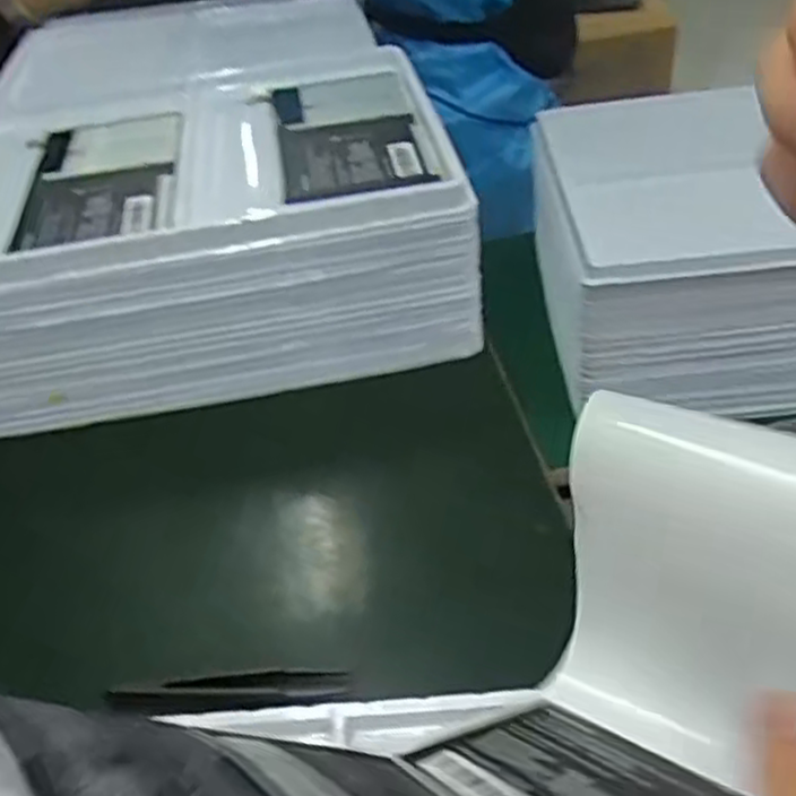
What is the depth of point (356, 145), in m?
0.547
